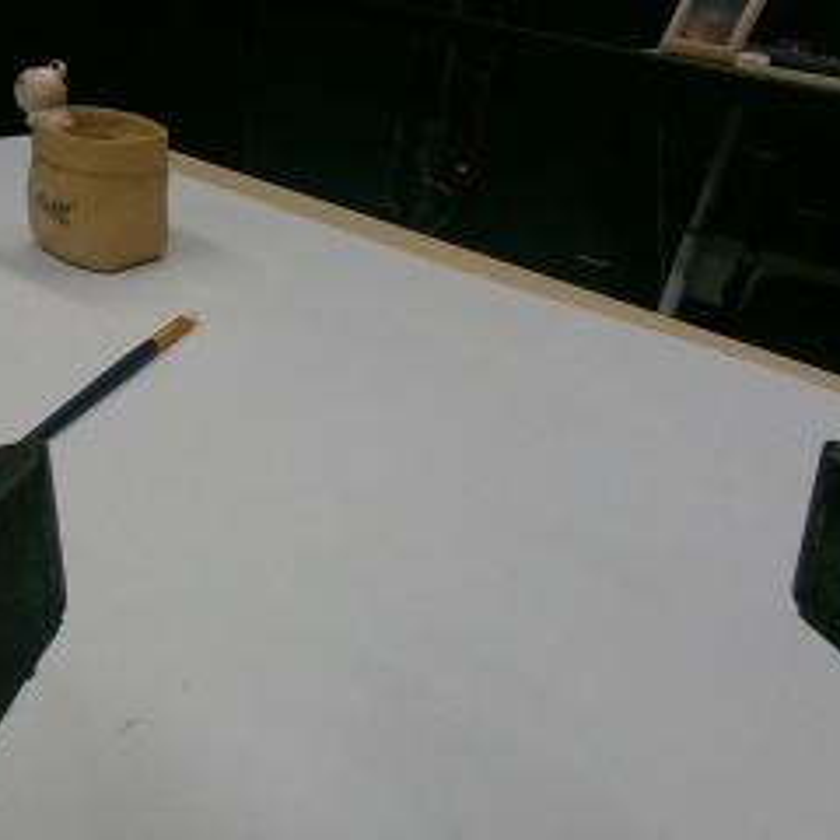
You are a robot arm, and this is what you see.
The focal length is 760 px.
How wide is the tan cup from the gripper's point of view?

7.7 centimeters

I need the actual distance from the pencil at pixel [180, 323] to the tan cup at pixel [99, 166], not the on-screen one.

10.3 centimeters

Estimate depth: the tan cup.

40.9 centimeters

